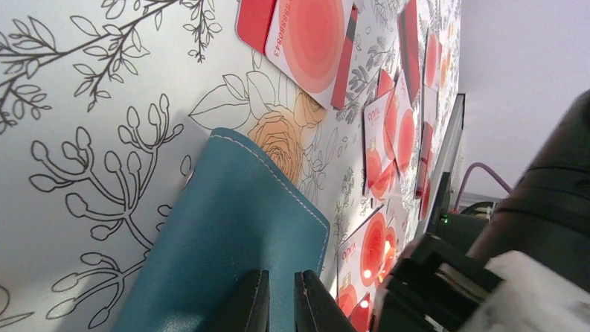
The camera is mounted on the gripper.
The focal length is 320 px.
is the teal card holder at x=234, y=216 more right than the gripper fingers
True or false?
false
